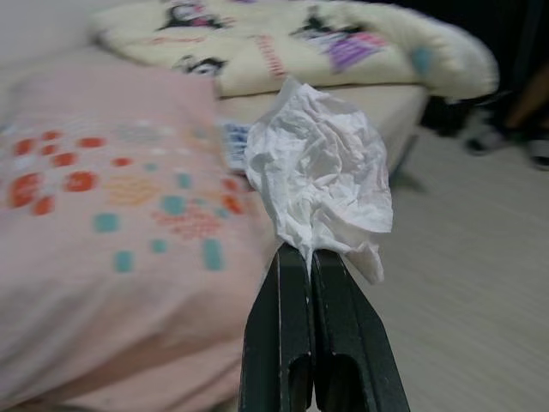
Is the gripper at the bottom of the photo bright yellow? No, the gripper is black.
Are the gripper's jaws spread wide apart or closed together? The gripper's jaws are closed together.
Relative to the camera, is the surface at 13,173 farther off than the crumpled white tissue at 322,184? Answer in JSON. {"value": true}
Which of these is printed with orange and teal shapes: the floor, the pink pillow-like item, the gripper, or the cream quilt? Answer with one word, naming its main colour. Pink
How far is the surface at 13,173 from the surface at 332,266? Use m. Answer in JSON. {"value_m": 0.485}
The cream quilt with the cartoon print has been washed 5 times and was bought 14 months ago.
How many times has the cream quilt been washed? 5 times
